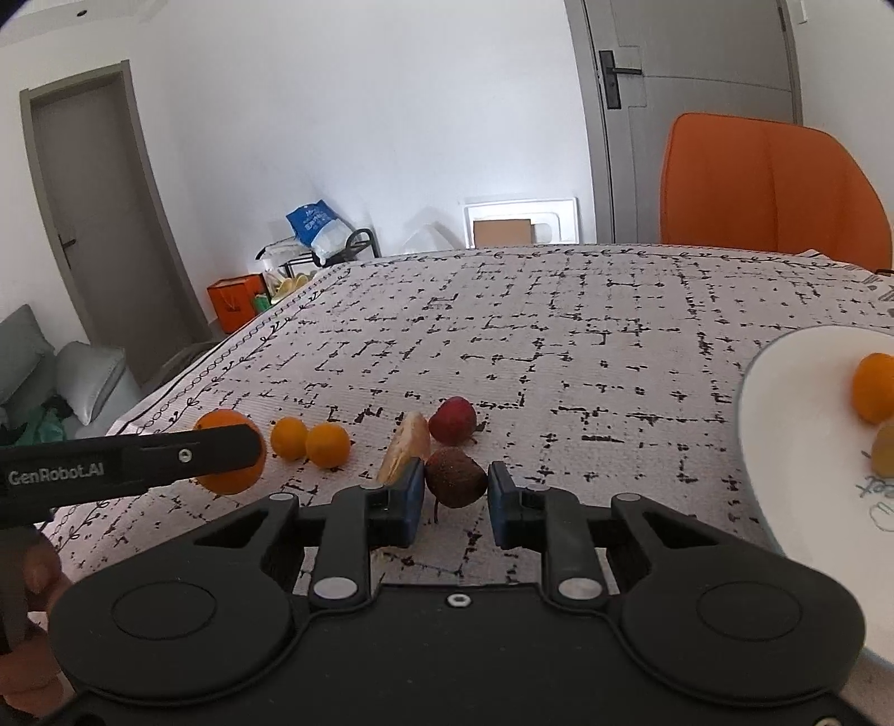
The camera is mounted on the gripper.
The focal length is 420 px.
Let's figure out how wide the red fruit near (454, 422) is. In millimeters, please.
21 mm.
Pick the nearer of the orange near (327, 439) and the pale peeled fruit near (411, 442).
The pale peeled fruit.
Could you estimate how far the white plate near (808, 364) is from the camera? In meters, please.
0.162 m.
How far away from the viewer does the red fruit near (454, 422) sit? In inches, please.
8.0 in.
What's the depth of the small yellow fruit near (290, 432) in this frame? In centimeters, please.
22.0 cm.
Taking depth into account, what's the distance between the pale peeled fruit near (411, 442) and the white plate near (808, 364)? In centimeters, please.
20.8 cm.
